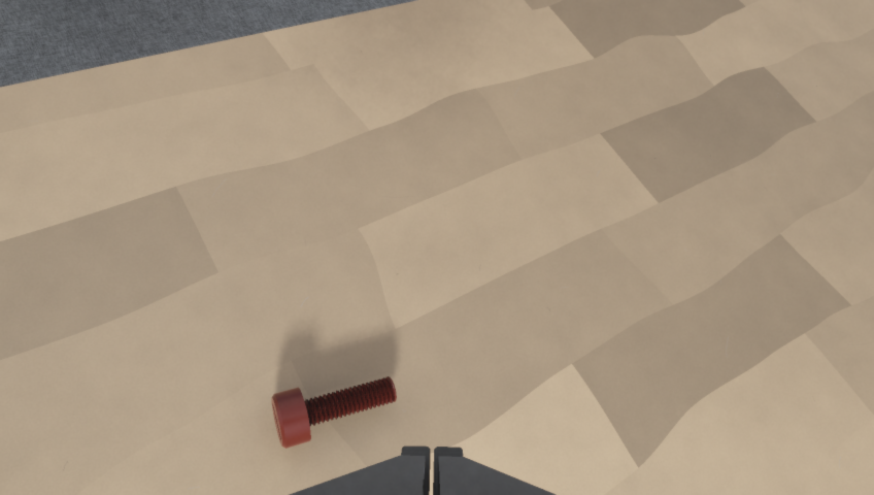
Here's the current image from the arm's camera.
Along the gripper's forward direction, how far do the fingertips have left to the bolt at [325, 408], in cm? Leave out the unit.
10.6
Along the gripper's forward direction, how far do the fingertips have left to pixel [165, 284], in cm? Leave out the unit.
14.1
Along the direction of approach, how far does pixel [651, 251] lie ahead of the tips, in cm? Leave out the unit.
22.6
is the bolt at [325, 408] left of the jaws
yes
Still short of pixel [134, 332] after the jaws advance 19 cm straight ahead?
no
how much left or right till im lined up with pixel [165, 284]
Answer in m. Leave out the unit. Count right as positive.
-0.125
